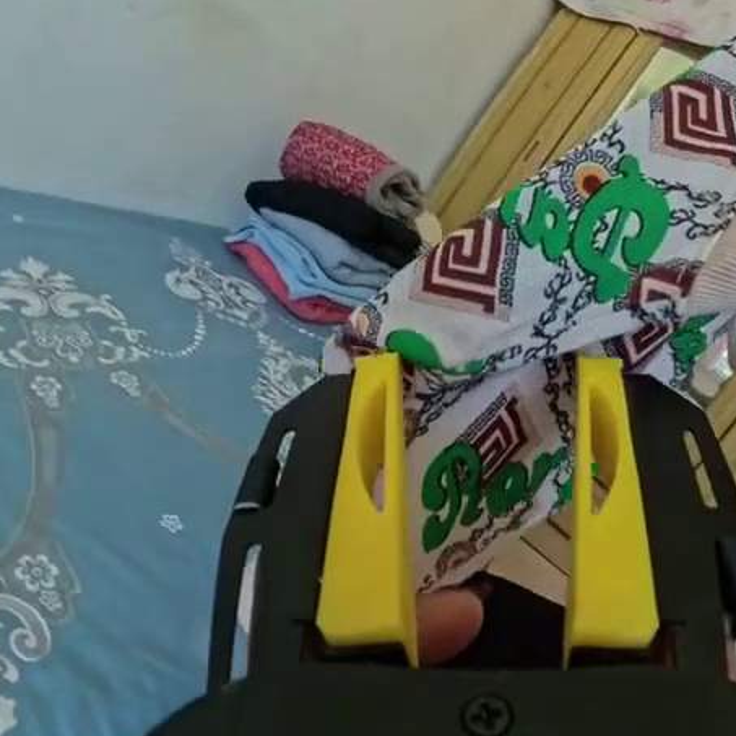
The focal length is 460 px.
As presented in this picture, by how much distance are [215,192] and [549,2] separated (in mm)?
1418

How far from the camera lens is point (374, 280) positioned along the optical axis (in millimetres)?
1078

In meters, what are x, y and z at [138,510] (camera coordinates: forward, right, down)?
(0.435, -0.238, 0.139)

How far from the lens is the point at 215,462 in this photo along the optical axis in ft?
1.806

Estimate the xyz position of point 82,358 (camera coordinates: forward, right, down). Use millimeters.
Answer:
(558, -379, -13)

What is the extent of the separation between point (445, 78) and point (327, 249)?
843mm

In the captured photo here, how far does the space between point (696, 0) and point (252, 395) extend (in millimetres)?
1868

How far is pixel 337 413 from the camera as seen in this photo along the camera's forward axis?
0.337ft

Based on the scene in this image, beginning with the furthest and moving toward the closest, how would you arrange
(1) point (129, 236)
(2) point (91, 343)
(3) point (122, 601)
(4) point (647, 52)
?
(4) point (647, 52)
(1) point (129, 236)
(2) point (91, 343)
(3) point (122, 601)

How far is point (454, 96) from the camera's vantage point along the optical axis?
1.424 metres

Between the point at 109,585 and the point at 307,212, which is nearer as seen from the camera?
the point at 109,585

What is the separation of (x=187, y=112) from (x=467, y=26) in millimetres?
930

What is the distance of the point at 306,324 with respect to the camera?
1036mm

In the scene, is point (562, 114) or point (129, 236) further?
point (562, 114)

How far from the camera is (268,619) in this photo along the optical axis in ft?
0.224

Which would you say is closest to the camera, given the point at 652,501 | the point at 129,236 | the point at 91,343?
the point at 652,501

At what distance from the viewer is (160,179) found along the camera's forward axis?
0.980 metres

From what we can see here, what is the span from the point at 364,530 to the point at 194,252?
1.043 meters

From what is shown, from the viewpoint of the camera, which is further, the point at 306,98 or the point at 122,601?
the point at 306,98

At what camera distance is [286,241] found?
3.348 ft

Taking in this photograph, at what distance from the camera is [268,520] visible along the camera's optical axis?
84 millimetres

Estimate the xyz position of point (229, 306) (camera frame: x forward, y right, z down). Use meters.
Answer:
(0.903, -0.275, -0.120)

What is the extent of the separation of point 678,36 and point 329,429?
6.039 feet
